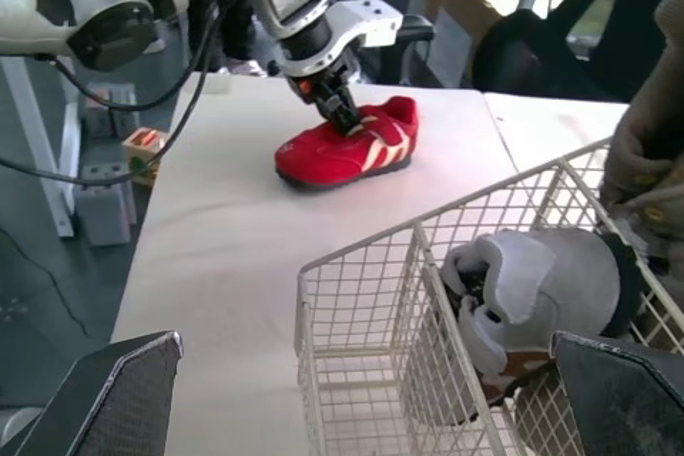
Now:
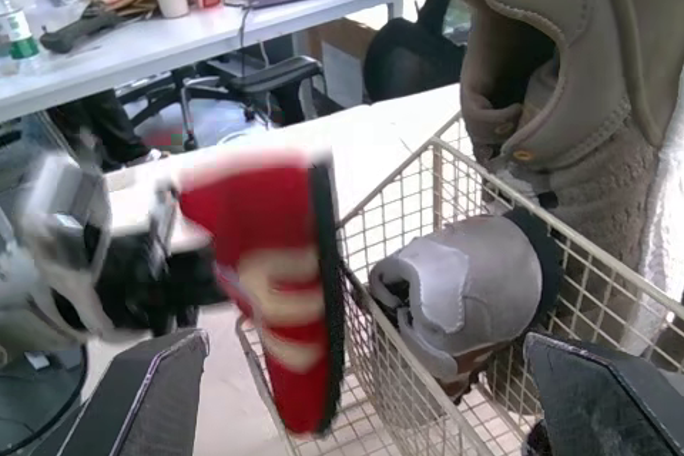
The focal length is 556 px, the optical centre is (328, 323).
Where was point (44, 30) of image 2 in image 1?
out of view
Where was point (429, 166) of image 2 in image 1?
[545, 185]
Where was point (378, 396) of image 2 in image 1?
[405, 385]
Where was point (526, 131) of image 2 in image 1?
[670, 193]
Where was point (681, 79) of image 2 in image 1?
out of view
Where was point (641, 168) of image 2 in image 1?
out of view
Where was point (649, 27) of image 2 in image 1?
out of view
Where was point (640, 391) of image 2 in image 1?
on the gripper
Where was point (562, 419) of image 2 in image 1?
on the gripper
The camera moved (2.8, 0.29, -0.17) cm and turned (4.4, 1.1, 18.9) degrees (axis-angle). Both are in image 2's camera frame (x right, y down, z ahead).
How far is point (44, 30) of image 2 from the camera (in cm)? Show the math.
Match in image 1: out of view, so can't triangulate
Depth ≈ 108.7 cm
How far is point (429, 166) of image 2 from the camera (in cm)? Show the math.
Match in image 1: (545, 185)
Lens distortion: small
With the camera's turn undone = (545, 185) rotated by (-4.4, -1.1, -18.9) degrees = (481, 171)
Disparity in x = 481 - 429 = 52 px
Pixels from centre = 481 - 328 = 153 px
Depth = (focal length × move right - pixels from centre × move ahead) / disparity = (556 × 2.8 - 153 × (-0.17)) / 52 = (1556.8 - (-26.01)) / 52 = 1582.81 / 52 = 30.4 cm
